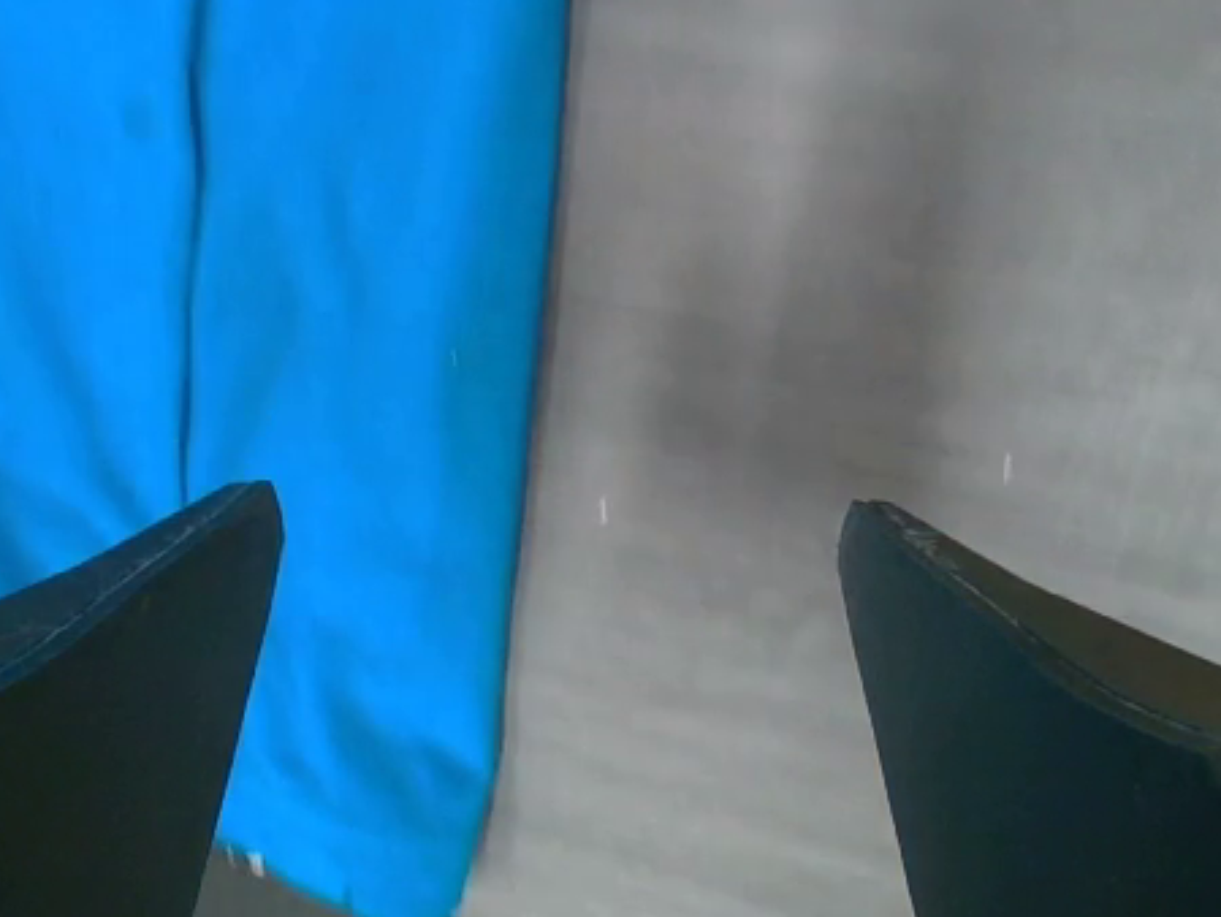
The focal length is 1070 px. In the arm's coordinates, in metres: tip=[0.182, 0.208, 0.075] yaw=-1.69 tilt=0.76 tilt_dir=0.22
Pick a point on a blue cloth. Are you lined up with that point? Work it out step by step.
Blue cloth: pixel (145, 66)
Where the gripper would land if lowered straight down: (653, 440)
Gap right in the picture ≈ -0.105 m
Gap up in the picture ≈ 0.072 m
Picture right, in the arm's axes = (cos(yaw), sin(yaw)) = (cos(-1.69), sin(-1.69)) = (-0.119, -0.993)
Picture up, in the arm's axes = (-sin(yaw), cos(yaw)) = (0.993, -0.119)
Move = gap right × picture right + gap up × picture up = -0.105 × (-0.119, -0.993) + 0.072 × (0.993, -0.119) = (0.084, 0.096) m
New position = tip + move = (0.182, 0.208) + (0.084, 0.096) = (0.266, 0.304) m
Distance to move = √(0.084² + 0.096²) = 0.128 m
Lined up (within 0.02 m)? 0.128 ≥ 0.02, so no
